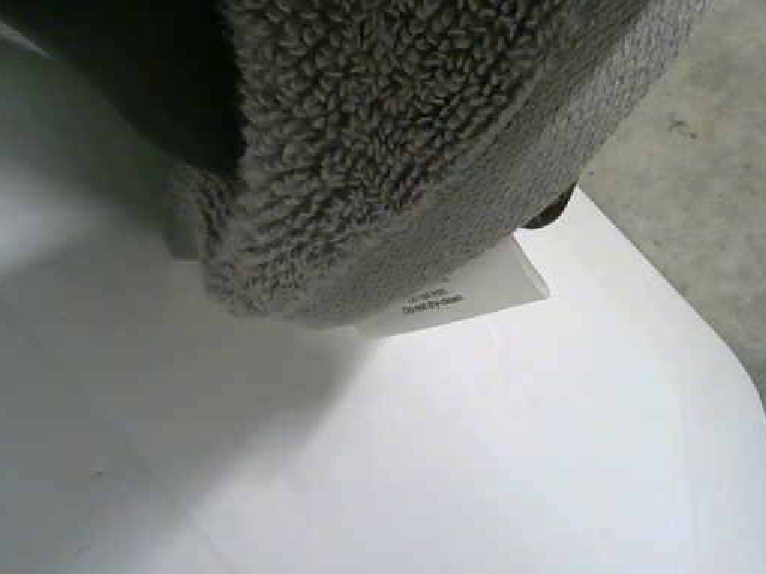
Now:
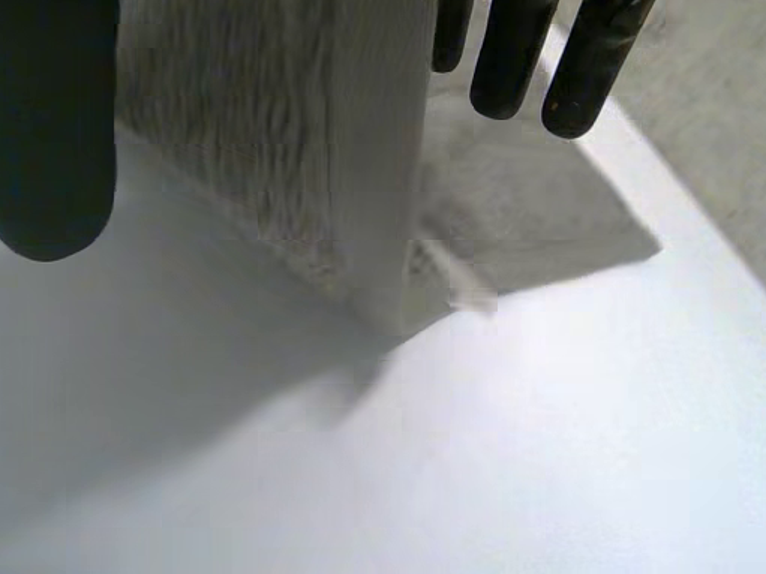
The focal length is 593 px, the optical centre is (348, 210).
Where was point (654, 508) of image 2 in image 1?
[526, 479]
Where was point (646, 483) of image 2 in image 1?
[517, 455]
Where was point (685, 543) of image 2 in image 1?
[559, 505]
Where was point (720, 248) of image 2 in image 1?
[583, 206]
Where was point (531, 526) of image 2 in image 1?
[395, 531]
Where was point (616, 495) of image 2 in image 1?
[487, 475]
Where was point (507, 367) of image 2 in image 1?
[361, 367]
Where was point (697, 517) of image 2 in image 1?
[570, 477]
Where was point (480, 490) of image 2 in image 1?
[335, 506]
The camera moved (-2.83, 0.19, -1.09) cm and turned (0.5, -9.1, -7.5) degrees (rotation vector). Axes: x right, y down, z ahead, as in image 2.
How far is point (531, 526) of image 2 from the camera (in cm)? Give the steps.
In image 1: (395, 531)
Lens distortion: small
With the camera's turn undone = (395, 531) rotated by (-0.5, 9.1, 7.5) degrees = (448, 554)
Parallax in x = 448 - 531 = -83 px
Pixels from centre = 448 - 348 = 100 px
Depth = (focal length × move right - pixels from centre × move ahead) / parallax = (593 × (-2.83) - 100 × (-1.09)) / (-83) = (-1678.19 - (-109)) / (-83) = -1569.19 / (-83) = 18.9 cm
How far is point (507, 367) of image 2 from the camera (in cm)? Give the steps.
In image 1: (361, 367)
Lens distortion: small
With the camera's turn undone = (361, 367) rotated by (-0.5, 9.1, 7.5) degrees = (435, 381)
Parallax in x = 435 - 507 = -72 px
Pixels from centre = 435 - 348 = 87 px
Depth = (focal length × move right - pixels from centre × move ahead) / parallax = (593 × (-2.83) - 87 × (-1.09)) / (-72) = (-1678.19 - (-94.83)) / (-72) = -1583.36 / (-72) = 22.0 cm
